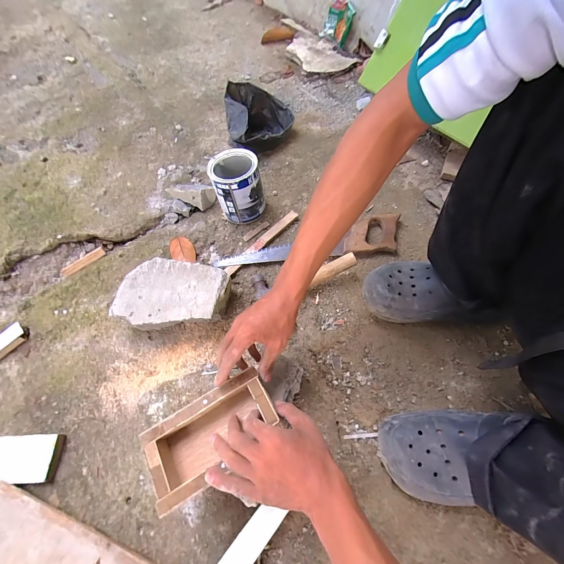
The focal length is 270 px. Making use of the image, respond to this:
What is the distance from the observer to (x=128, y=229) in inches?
27.32

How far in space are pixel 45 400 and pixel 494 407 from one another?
0.80 m

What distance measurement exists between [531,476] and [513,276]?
24.1 cm

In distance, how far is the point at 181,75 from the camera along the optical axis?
0.96 meters

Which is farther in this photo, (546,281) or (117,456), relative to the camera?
(117,456)

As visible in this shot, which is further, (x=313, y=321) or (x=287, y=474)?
(x=313, y=321)

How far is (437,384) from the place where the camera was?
48.5cm

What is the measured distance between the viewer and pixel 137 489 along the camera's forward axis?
0.44 metres

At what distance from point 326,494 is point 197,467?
187 mm

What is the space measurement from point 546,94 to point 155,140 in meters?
0.91

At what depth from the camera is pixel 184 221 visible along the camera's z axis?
2.270ft

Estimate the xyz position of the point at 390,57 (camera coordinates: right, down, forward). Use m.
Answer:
(0.298, -0.614, 0.746)

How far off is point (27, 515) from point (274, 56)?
1462mm

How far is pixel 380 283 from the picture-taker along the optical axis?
505mm

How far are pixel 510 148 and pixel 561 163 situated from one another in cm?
6.7

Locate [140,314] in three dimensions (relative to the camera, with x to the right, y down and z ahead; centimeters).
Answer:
(-25.7, 5.8, 49.4)

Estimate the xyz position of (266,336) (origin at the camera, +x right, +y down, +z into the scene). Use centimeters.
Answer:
(-2.1, 7.1, 35.7)

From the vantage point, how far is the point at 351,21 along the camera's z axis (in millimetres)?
1006

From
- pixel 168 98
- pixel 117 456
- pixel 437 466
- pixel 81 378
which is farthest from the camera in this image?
pixel 168 98

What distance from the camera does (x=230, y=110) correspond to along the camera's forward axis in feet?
2.44

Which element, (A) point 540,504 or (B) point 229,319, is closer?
(A) point 540,504

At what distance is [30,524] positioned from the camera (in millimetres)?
408

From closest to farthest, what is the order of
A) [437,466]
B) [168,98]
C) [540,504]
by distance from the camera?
1. [540,504]
2. [437,466]
3. [168,98]
